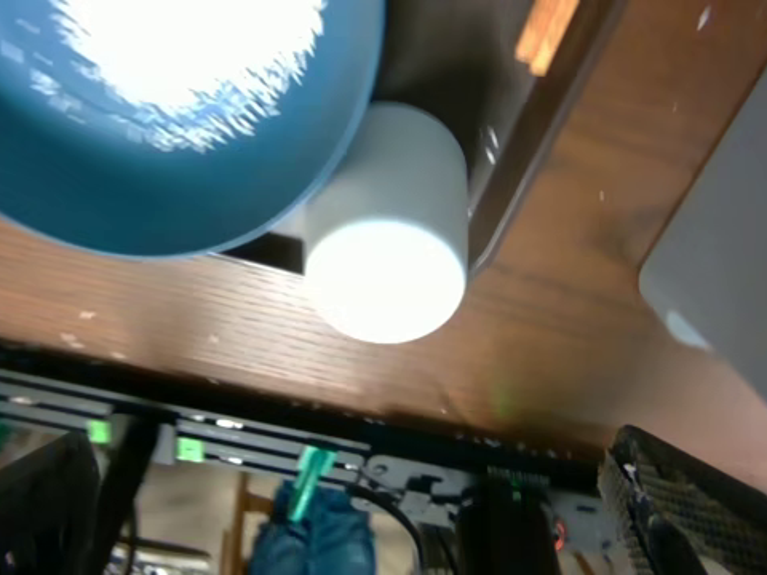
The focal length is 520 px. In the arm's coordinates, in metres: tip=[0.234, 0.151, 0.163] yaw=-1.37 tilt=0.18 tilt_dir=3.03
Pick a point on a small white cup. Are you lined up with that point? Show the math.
Small white cup: pixel (387, 214)
Going straight down, the gripper lands at: (359, 234)
Error right in the picture: about 0.008 m
Error up in the picture: about 0.006 m
Picture right, in the arm's axes = (cos(yaw), sin(yaw)) = (cos(-1.37), sin(-1.37)) = (0.199, -0.980)
Picture up, in the arm's axes = (-sin(yaw), cos(yaw)) = (0.980, 0.199)
Move = error right * picture right + error up * picture up = 0.008 * (0.199, -0.980) + 0.006 * (0.980, 0.199) = (0.007, -0.007) m
Target = tip + move = (0.234, 0.151) + (0.007, -0.007) = (0.241, 0.144) m
Length of the move = sqrt(0.007^2 + (-0.007)^2) = 0.010 m
Lined up (within 0.02 m)? 0.010 < 0.02, so yes
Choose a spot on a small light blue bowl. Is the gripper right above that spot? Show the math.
Small light blue bowl: pixel (131, 200)
Going straight down, the gripper lands at: (359, 234)
Error right in the picture: about -0.105 m
Error up in the picture: about -0.017 m (measured in the arm's xy plane; from this camera angle, the point appears above the landing spot)
Picture right, in the arm's axes = (cos(yaw), sin(yaw)) = (cos(-1.37), sin(-1.37)) = (0.199, -0.980)
Picture up, in the arm's axes = (-sin(yaw), cos(yaw)) = (0.980, 0.199)
Move = error right * picture right + error up * picture up = -0.105 * (0.199, -0.980) + (-0.017) * (0.980, 0.199) = (-0.038, 0.100) m
Target = tip + move = (0.234, 0.151) + (-0.038, 0.100) = (0.196, 0.251) m
Length of the move = sqrt((-0.038)^2 + 0.100^2) = 0.107 m
Lined up (within 0.02 m)? 0.107 >= 0.02, so no
